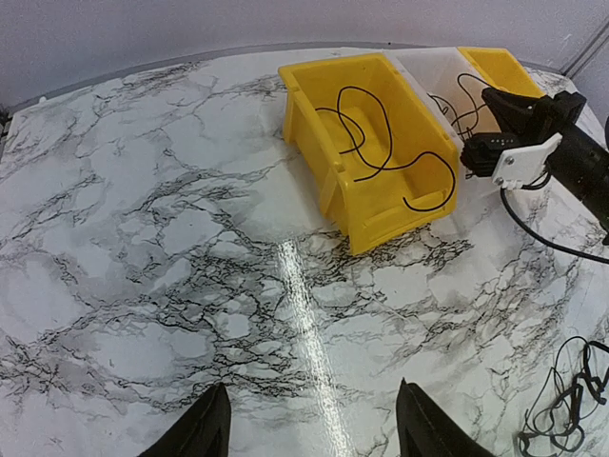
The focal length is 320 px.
Prompt: What depth does the camera see pixel x=87, y=34 at?
Response: Approx. 290 mm

Prompt: What depth does the camera see pixel x=61, y=436 at?
Response: Approx. 195 mm

Prompt: What depth does the camera see pixel x=315, y=234 at?
Response: Approx. 300 mm

Prompt: What depth does the camera see pixel x=200, y=38 at?
Response: Approx. 366 mm

